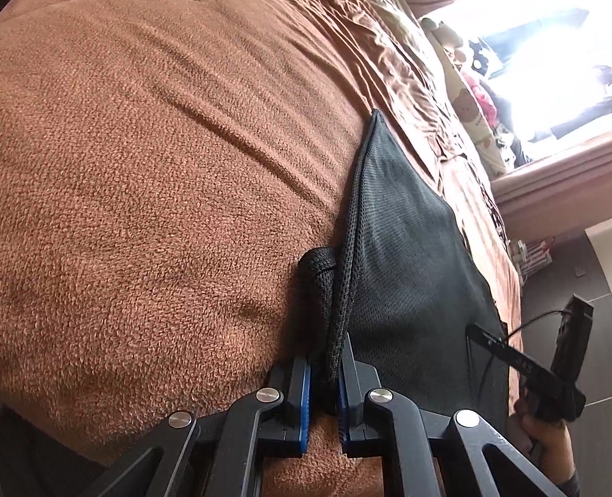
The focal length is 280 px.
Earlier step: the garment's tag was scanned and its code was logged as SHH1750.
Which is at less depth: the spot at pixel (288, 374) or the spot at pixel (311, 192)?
It looks like the spot at pixel (288, 374) is nearer.
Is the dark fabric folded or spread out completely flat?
Folded
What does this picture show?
Two black grippers, one in front and one held by a hand at the right, are at a piece of black fabric lying on a brownish-orange bedspread.
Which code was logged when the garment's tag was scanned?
The logged code was SHH1750.
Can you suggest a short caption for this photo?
Grippers handling a black cloth on a brown-covered bed.
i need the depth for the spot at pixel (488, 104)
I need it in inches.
It's roughly 51.7 in from the lens.
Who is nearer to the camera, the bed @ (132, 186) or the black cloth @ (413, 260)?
The bed, I think.
